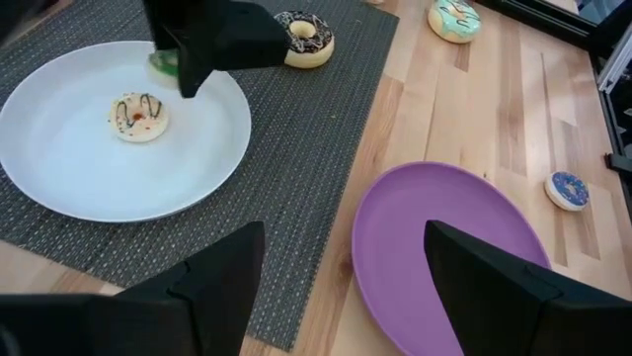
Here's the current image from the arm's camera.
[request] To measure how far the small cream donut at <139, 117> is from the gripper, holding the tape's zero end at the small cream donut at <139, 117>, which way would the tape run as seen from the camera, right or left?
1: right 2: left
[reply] 1
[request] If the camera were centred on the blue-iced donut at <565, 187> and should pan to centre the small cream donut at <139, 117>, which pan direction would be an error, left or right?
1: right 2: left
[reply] 1
